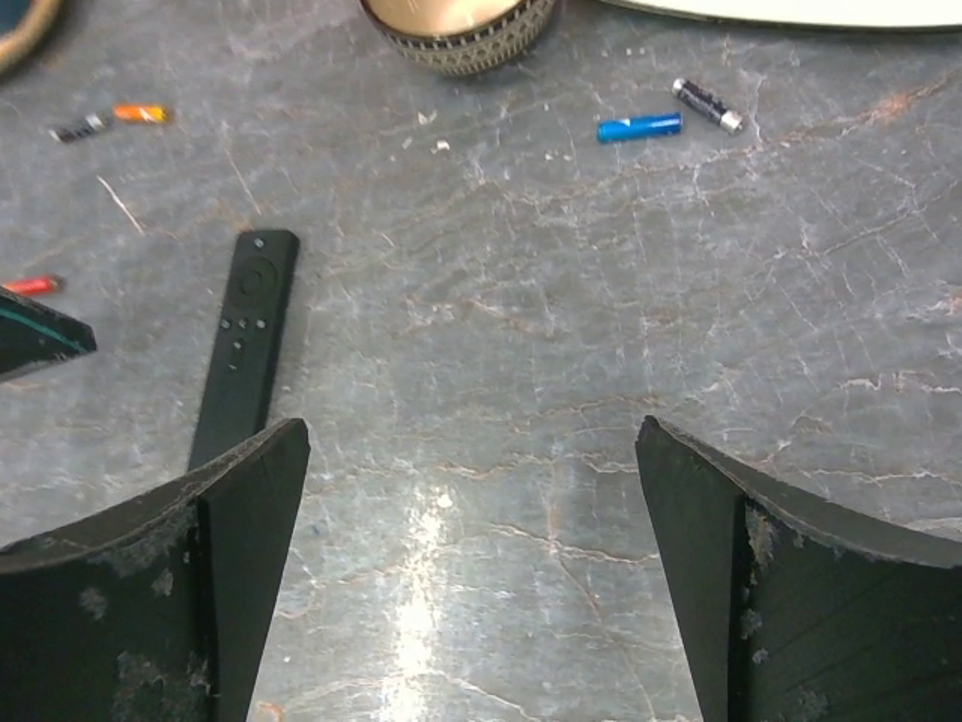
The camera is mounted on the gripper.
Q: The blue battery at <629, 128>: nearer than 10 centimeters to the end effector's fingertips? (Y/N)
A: N
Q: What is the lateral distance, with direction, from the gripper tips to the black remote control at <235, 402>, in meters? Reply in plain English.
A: Seen from the wrist camera, the black remote control at <235, 402> is offset from the fingertips by 0.128 meters to the left.
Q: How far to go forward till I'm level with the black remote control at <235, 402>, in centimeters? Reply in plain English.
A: Counting only the direction the gripper points, the black remote control at <235, 402> is ahead of the jaw tips by 10.6 centimeters.
